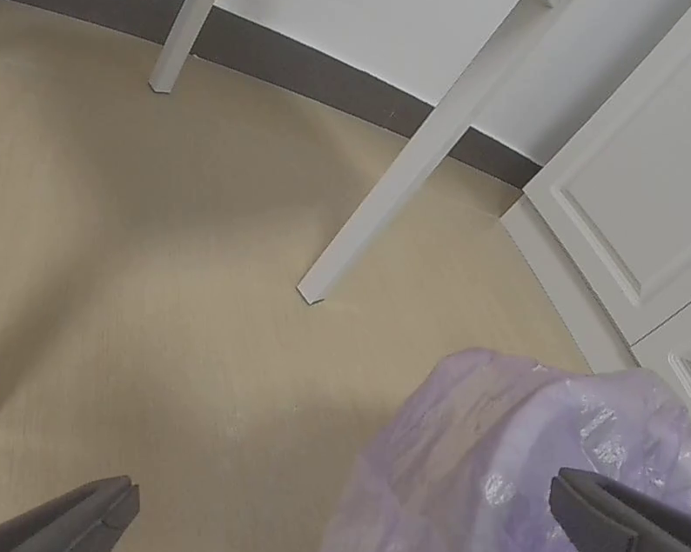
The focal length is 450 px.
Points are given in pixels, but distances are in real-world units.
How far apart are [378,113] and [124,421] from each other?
2.607 feet

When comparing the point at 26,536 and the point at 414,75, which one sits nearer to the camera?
the point at 26,536

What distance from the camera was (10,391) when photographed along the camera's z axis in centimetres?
25.0

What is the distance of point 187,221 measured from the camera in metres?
0.45

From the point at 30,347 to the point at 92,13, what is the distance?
0.56 metres

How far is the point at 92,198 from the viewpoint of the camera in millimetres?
391

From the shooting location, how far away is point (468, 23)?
0.80 m

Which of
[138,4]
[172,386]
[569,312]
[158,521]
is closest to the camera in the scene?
[158,521]

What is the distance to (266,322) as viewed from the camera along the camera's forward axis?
42.2 cm

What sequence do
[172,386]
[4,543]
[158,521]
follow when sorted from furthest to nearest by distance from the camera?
[172,386]
[158,521]
[4,543]

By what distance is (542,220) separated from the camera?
0.89 metres

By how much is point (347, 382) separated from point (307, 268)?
5.60 inches

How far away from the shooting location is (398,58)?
0.82 meters

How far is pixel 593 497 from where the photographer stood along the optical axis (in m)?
0.08

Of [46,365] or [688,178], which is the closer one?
[46,365]

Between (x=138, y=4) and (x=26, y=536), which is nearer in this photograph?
(x=26, y=536)

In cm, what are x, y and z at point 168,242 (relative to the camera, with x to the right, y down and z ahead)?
(-16.9, -3.1, 41.3)

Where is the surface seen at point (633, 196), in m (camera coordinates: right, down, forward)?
(0.516, -0.139, 0.723)

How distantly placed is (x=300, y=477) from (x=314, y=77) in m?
0.70

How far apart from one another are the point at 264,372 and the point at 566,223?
0.69m

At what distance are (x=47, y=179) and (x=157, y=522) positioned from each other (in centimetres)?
31.9

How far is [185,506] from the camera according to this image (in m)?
0.28

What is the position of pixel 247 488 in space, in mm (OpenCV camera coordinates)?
(-71, 156, 309)
